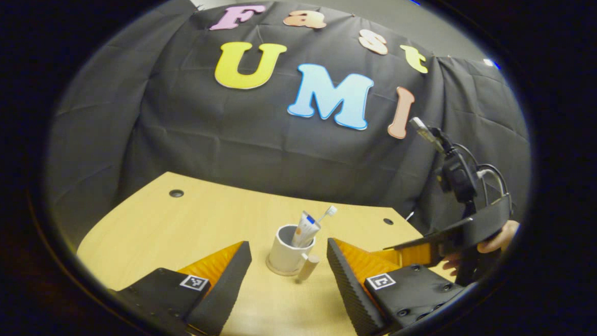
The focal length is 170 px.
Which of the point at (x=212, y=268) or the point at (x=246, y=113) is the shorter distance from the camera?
point at (x=212, y=268)
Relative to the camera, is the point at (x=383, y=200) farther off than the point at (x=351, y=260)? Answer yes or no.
Yes.
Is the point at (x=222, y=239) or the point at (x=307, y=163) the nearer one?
point at (x=222, y=239)
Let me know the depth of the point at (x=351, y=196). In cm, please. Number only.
92.1
